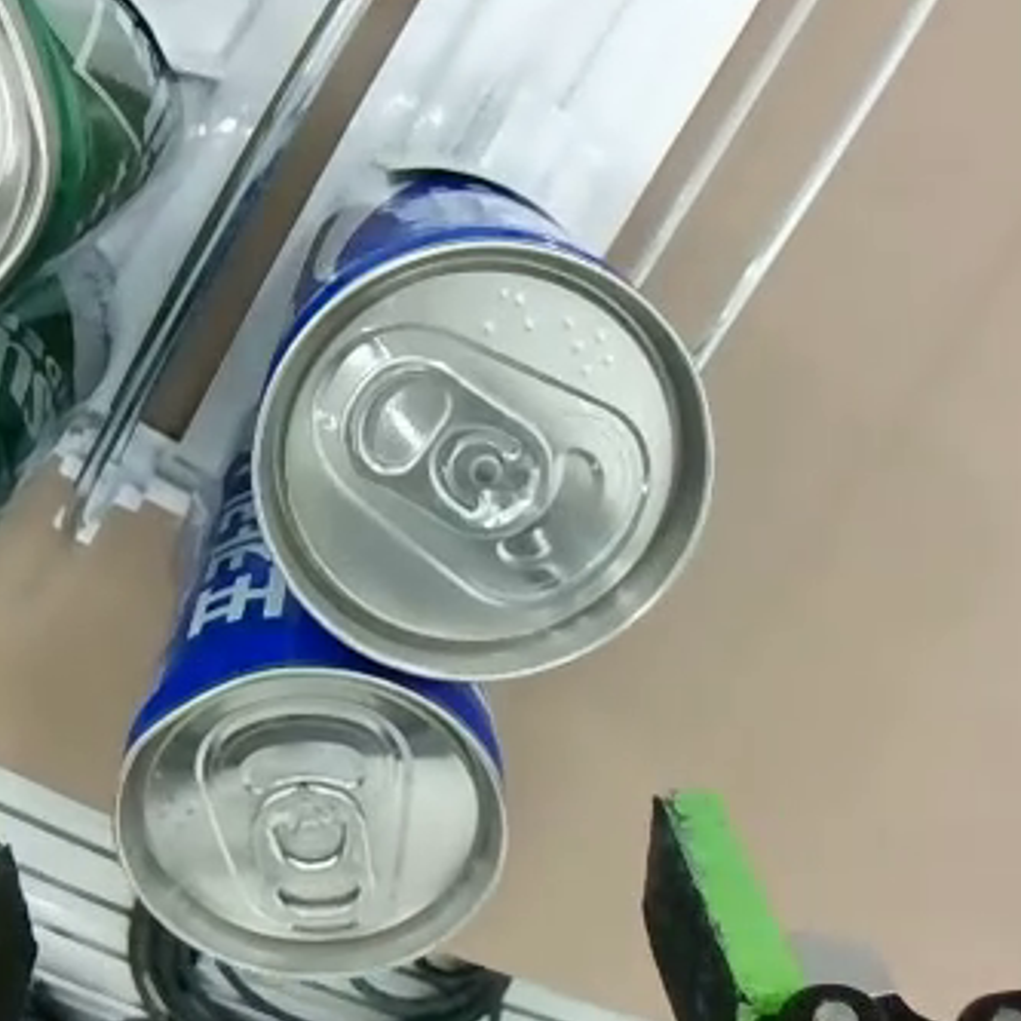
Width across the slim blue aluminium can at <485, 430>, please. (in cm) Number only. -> 5.1
